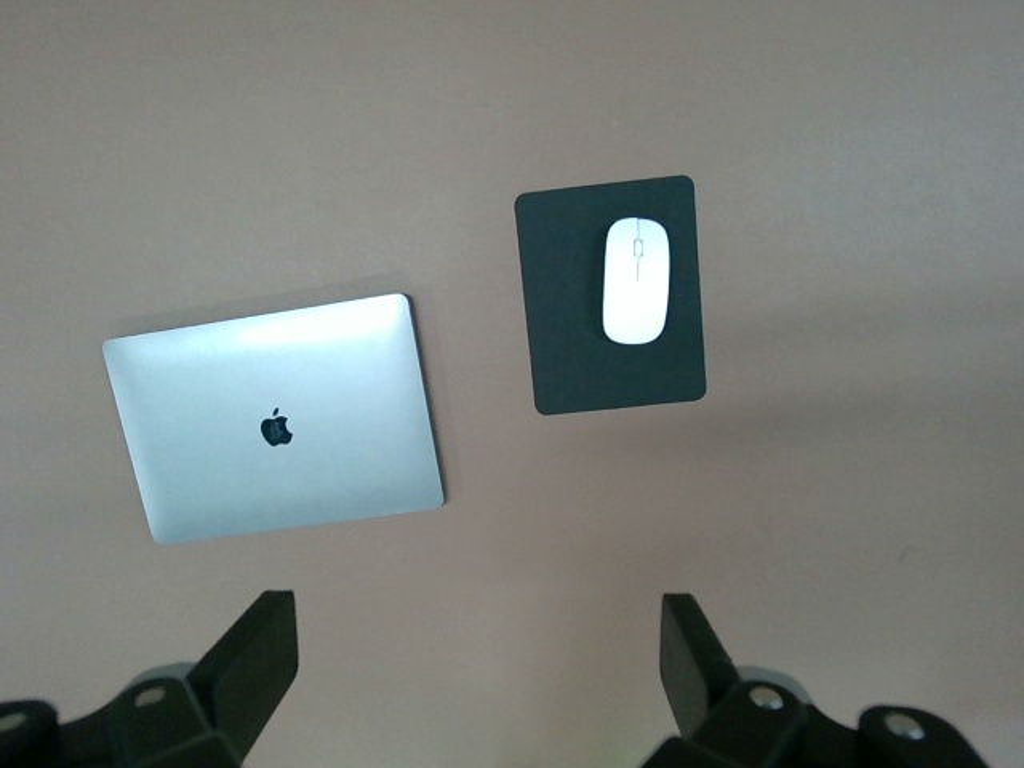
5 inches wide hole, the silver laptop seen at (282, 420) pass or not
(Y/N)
N
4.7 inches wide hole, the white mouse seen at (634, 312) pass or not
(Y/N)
Y
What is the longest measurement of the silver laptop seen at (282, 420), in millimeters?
I'd put the silver laptop seen at (282, 420) at 304 millimeters.
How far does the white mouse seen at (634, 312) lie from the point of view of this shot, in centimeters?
56.0 centimeters or so.
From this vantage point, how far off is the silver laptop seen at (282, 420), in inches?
Roughly 23.7 inches.
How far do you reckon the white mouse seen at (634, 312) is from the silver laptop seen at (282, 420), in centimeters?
roughly 35.1 centimeters
